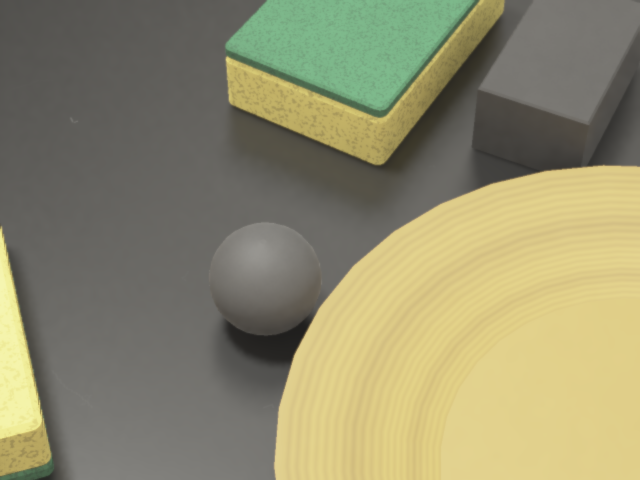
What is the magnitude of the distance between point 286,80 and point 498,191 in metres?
0.10

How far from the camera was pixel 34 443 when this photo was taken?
0.45 m

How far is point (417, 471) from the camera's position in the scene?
456 millimetres

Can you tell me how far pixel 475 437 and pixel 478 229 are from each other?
0.278 ft

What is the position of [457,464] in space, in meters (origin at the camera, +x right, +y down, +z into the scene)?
(0.045, 0.074, 0.461)

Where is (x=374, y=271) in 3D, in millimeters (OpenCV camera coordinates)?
(20, 11, 500)

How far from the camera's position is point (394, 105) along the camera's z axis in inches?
21.22

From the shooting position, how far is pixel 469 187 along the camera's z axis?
0.55 metres

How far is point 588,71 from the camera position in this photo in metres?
0.54

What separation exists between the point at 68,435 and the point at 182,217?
0.343ft

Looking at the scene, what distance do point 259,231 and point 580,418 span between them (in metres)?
0.13

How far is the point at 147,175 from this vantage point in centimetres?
55.4

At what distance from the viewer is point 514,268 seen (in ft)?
1.67

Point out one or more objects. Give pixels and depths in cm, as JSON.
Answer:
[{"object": "block", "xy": [558, 82], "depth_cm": 53.9}]

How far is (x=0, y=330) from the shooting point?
1.526 feet

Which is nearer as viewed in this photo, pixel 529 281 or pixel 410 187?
pixel 529 281

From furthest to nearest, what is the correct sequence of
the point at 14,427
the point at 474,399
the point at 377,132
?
1. the point at 377,132
2. the point at 474,399
3. the point at 14,427

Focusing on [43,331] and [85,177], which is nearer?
[43,331]
